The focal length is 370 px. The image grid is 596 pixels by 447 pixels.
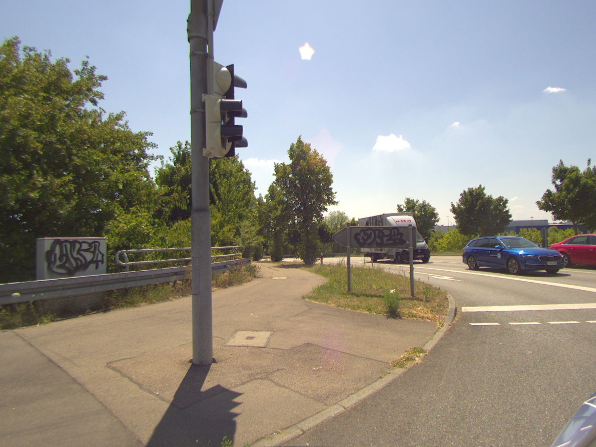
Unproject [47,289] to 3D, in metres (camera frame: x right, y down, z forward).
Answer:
(-4.23, 1.07, 6.27)

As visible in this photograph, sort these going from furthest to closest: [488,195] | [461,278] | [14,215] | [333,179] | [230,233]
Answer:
[488,195]
[333,179]
[230,233]
[461,278]
[14,215]

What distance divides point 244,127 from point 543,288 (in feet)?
30.5

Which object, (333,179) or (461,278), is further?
(333,179)

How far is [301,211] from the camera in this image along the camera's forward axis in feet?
84.4

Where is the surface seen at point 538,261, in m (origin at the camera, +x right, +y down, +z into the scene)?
(8.68, 1.31, 13.35)

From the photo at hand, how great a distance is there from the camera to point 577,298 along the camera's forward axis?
8.22m

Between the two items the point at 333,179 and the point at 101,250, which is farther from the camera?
the point at 333,179

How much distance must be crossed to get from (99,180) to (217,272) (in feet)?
12.2

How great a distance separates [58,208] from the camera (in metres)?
7.40

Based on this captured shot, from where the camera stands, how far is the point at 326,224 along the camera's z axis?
75.1 metres

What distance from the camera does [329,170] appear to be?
80.0 feet

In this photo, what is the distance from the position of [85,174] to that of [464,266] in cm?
1639

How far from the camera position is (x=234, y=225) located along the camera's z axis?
1577cm

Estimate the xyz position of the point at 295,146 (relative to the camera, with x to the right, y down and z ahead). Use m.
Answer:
(-0.20, -5.13, 25.66)

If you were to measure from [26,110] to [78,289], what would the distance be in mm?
3683

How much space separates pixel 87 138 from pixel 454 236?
72110mm

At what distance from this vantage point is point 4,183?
6.59 m

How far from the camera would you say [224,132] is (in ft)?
13.0

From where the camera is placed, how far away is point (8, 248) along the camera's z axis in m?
7.07

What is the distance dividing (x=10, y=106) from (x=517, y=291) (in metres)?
11.9

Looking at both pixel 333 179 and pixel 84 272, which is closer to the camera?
pixel 84 272

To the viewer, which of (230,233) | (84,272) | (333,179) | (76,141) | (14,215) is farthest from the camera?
(333,179)
